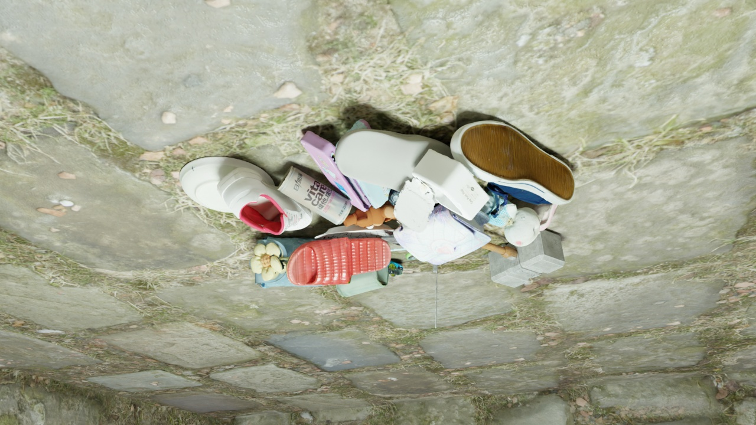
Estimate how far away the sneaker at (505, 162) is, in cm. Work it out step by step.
Opposite edges: (459, 128), (566, 202)
Physical size across the line of sight ≈ 23.2 cm
Apparent size = √((566 − 459)² + (202 − 128)²) = 130 px
Focal length ≈ 540 px
Distance from the camera = focal length × physical size ÷ apparent size = 540 × 23.2 ÷ 130 = 96.4 cm
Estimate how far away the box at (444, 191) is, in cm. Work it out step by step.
Opposite edges: (460, 162), (410, 229)
Physical size across the line of sight ≈ 13.8 cm
Apparent size = √((460 − 410)² + (229 − 162)²) = 84 px
Distance from the camera = focal length × physical size ÷ apparent size = 540 × 13.8 ÷ 84 = 88.7 cm
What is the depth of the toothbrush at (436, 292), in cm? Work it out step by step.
Opposite edges: (435, 264), (435, 328)
Physical size across the line of sight ≈ 15.7 cm
Apparent size = 328 − 264 = 64 px
Distance from the camera = focal length × physical size ÷ apparent size = 540 × 15.7 ÷ 64 = 132.5 cm
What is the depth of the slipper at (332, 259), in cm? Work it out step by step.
Opposite edges: (288, 261), (390, 259)
Physical size across the line of sight ≈ 22.4 cm
Apparent size = √((390 − 288)² + (261 − 259)²) = 102 px
Distance from the camera = focal length × physical size ÷ apparent size = 540 × 22.4 ÷ 102 = 118.6 cm
